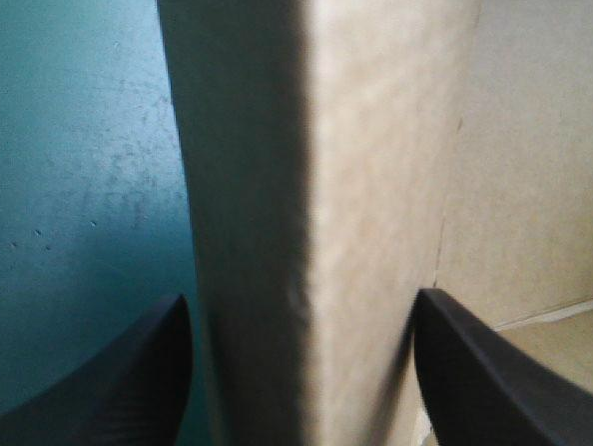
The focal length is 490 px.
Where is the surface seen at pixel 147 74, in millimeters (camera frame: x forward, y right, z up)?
(335, -102, 102)

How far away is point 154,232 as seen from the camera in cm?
32.1

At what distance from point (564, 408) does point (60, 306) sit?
11.13 inches

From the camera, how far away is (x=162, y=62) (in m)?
0.340

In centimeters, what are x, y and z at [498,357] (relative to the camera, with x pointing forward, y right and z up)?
(8.6, 3.4, -2.3)

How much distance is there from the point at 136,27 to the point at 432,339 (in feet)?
1.026

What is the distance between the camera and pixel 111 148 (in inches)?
12.49

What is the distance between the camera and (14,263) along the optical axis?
28.6cm

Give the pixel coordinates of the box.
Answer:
(363, 132)

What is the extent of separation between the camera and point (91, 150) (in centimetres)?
31.2

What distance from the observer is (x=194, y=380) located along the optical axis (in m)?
0.314

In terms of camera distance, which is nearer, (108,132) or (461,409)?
(461,409)

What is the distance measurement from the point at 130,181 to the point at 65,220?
0.045 metres

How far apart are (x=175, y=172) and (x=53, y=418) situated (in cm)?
27.3

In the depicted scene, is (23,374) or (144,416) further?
(23,374)

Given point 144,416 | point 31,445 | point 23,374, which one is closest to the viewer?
point 31,445

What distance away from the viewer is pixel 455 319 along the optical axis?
9.9 centimetres

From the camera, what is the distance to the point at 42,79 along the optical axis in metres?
0.307
